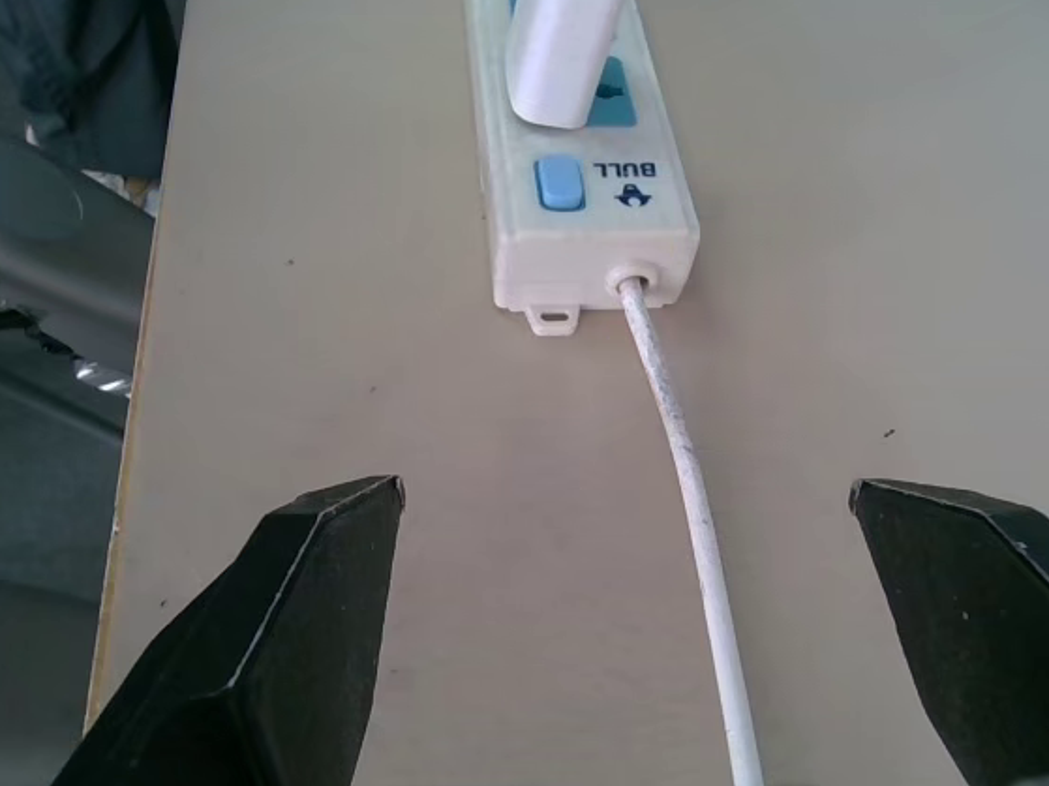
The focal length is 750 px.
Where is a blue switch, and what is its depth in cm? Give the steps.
Position in the image: (560, 182)
Edges: (535, 182), (582, 182)
Apparent size = 582 − 535 = 47 px
True size ≈ 1.3 cm
Depth = focal length × true size ÷ apparent size = 750 × 1.3 ÷ 47 = 20.7 cm
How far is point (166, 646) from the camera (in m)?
0.061
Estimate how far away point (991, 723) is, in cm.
7.3
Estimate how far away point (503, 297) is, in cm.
21.5
